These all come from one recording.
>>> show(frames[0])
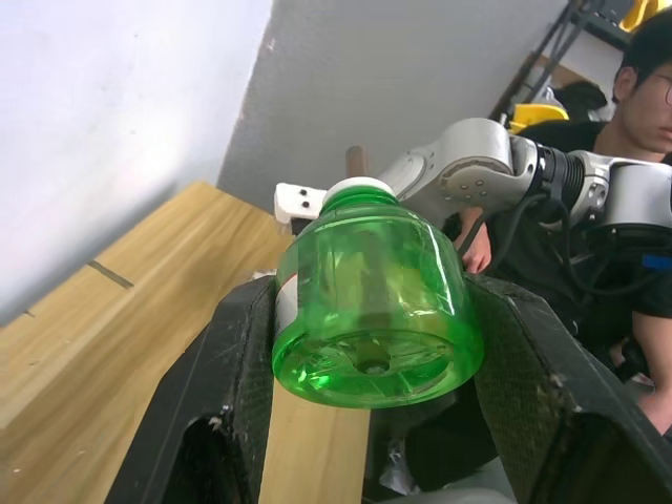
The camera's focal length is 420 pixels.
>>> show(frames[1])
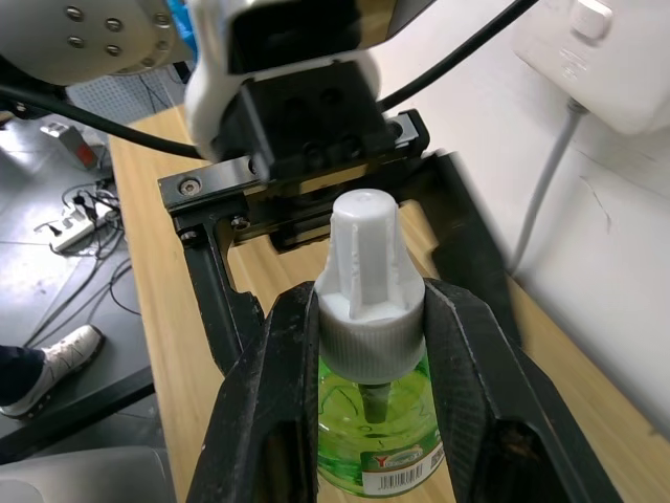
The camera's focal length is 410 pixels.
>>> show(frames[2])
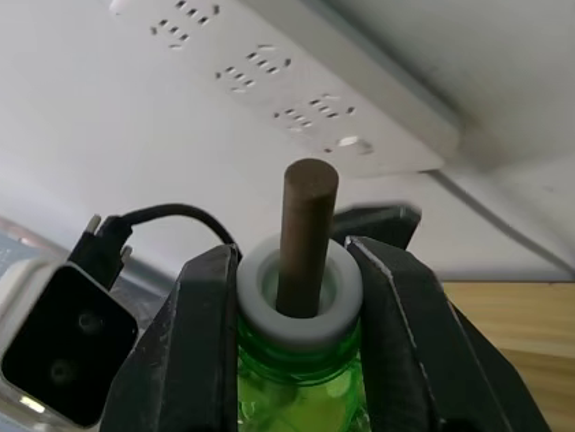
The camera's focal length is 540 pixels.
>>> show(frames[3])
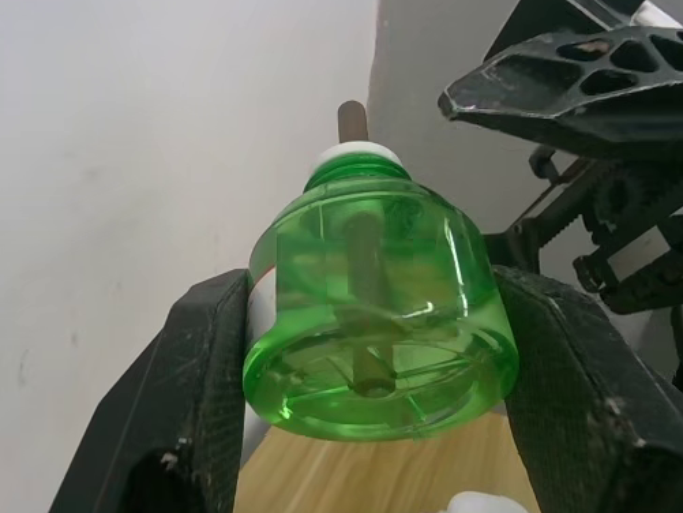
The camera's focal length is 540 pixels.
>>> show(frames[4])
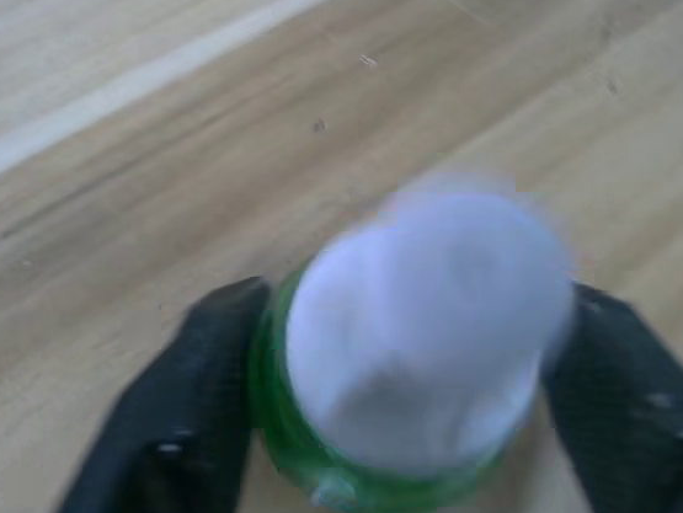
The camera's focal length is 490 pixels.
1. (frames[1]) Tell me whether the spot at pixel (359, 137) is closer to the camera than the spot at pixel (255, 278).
yes
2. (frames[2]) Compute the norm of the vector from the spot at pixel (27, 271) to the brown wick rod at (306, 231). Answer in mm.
122 millimeters
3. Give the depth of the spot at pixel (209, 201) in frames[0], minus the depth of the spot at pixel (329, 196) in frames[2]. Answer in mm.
463 millimeters
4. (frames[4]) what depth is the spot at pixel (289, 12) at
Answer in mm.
150 millimeters
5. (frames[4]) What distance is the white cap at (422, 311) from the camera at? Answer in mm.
69 millimeters
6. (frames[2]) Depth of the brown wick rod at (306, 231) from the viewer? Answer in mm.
77 millimeters
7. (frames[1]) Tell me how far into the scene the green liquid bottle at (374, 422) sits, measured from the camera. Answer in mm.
104 millimeters
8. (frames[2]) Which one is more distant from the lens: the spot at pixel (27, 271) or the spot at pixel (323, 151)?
the spot at pixel (323, 151)
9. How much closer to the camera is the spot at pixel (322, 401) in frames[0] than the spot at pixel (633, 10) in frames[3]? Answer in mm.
45 millimeters
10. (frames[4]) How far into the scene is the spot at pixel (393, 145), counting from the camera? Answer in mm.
130 millimeters
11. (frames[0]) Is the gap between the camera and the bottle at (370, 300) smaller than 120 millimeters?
yes
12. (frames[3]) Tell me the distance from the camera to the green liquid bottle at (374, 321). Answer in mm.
72 millimeters
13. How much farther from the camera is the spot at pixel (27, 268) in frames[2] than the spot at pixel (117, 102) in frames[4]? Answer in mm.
29 millimeters
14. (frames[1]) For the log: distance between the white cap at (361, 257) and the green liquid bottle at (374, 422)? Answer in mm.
47 millimeters
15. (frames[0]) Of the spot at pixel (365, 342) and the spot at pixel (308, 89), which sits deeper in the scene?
the spot at pixel (308, 89)
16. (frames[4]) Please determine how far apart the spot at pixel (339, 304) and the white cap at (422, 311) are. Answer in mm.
13 millimeters
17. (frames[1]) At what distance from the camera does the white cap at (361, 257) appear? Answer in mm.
84 millimeters
